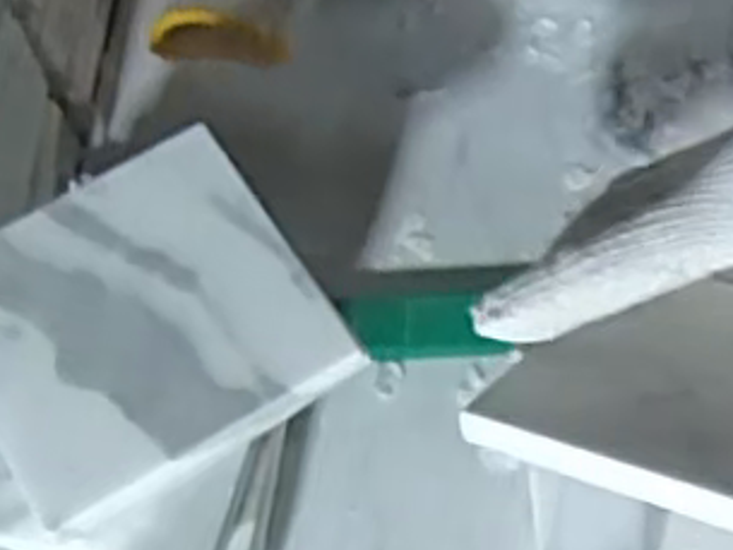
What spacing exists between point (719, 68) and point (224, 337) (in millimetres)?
281

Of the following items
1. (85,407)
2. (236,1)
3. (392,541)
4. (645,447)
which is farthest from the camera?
(236,1)

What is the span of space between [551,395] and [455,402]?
0.442 feet

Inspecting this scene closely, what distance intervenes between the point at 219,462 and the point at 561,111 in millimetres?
251

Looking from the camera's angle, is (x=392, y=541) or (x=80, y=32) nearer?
(x=392, y=541)

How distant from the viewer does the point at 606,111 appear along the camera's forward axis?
0.582 metres

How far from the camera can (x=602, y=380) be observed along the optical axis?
1.300 feet

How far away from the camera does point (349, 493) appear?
0.510 meters

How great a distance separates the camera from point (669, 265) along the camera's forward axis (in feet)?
1.255

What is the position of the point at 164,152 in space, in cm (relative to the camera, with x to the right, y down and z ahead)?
(-6.3, -3.8, 44.4)

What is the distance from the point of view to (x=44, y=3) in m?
0.551

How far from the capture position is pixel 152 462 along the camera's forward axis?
1.286ft

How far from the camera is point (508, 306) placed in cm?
38.9

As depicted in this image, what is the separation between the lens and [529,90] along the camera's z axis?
591 mm

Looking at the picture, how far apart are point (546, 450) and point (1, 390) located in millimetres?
156

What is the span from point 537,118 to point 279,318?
0.211 metres

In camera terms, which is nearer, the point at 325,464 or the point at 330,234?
the point at 325,464

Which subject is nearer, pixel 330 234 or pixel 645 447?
pixel 645 447

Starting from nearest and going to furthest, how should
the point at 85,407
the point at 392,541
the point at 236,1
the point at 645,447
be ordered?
the point at 645,447, the point at 85,407, the point at 392,541, the point at 236,1

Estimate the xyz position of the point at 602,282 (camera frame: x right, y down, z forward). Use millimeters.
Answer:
(65, 2, 385)

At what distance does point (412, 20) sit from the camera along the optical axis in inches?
24.10

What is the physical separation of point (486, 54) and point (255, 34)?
0.342ft

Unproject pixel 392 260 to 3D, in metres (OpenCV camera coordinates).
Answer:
(0.011, -0.006, 0.558)
